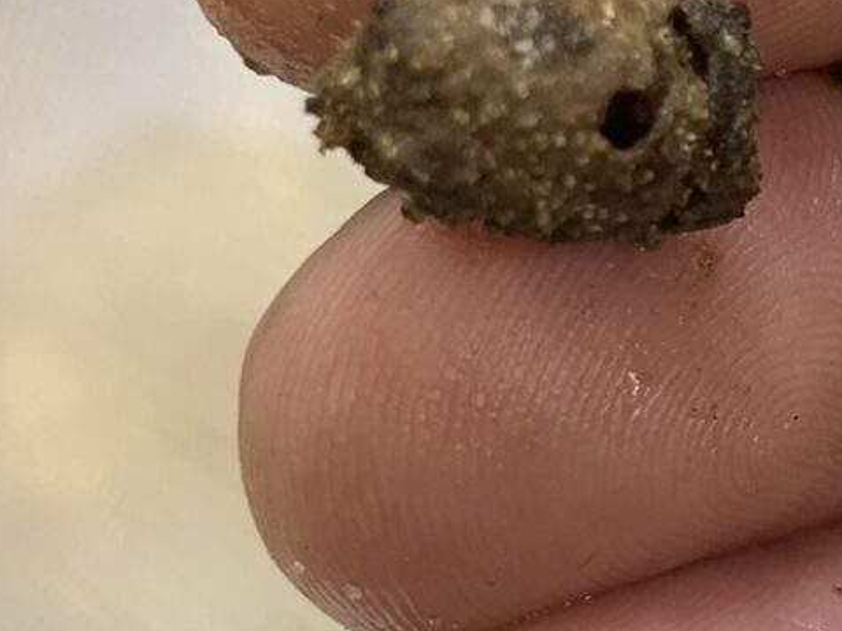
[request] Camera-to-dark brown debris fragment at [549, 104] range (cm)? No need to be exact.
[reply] 10
